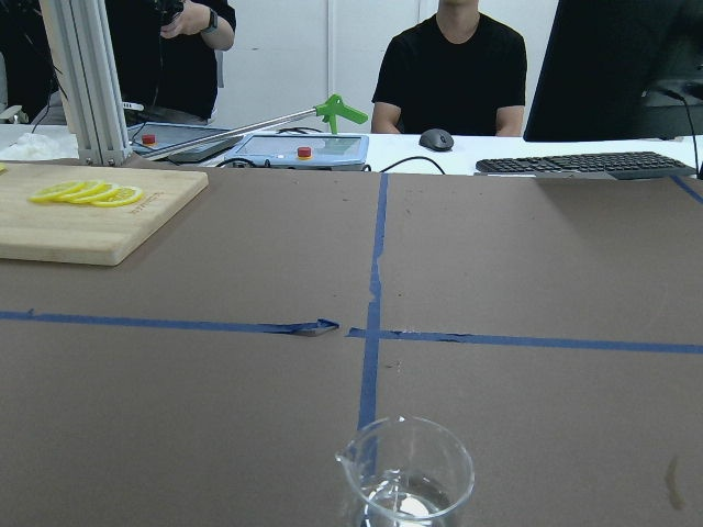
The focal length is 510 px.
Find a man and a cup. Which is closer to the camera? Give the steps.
Man: at (453, 74), depth: about 159.9 cm
Cup: at (409, 469), depth: about 25.4 cm
Depths: 25.4 < 159.9
Closer: cup
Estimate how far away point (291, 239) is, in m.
0.523
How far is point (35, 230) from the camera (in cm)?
49.3
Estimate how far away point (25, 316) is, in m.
0.391
